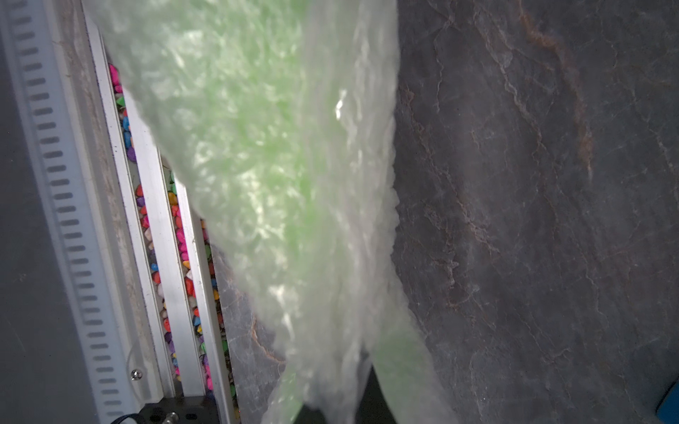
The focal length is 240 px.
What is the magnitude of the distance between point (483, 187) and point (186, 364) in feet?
0.974

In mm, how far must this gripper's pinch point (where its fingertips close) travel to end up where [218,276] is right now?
153

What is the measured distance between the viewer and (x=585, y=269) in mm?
185

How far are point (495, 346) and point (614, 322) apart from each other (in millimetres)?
91

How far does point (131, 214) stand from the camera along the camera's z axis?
0.207 meters

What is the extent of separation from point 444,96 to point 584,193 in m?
0.126

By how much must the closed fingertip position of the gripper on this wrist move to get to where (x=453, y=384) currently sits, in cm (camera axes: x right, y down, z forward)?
(9.6, 9.2, 10.8)

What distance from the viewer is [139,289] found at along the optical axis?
0.215 meters

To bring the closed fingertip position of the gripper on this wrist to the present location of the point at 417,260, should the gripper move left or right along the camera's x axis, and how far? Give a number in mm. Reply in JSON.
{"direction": "right", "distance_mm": 61}

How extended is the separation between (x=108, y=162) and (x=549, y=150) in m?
0.353

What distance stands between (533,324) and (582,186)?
108 mm

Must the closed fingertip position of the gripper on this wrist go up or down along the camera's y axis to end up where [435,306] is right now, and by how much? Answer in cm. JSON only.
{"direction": "down", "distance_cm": 2.6}

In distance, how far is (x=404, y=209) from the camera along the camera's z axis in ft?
0.616

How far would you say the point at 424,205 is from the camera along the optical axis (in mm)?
186

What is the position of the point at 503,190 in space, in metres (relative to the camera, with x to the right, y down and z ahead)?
(0.124, -0.011, 0.182)

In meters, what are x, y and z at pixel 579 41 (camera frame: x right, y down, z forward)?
(0.167, -0.108, 0.166)

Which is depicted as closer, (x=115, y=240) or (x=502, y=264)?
(x=502, y=264)

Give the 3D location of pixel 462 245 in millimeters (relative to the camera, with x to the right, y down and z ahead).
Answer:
(96, 29, 188)

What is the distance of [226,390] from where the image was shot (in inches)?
8.62

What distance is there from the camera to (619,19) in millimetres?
163

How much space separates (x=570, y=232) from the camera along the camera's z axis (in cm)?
18.2

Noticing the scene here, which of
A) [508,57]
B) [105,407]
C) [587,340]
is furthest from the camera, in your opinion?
[105,407]

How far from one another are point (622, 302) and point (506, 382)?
106 mm

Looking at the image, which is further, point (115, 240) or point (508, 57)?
point (115, 240)

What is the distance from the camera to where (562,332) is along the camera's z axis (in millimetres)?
192

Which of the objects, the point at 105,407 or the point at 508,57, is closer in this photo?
the point at 508,57

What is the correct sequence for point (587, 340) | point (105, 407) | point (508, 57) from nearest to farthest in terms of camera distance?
point (508, 57) < point (587, 340) < point (105, 407)
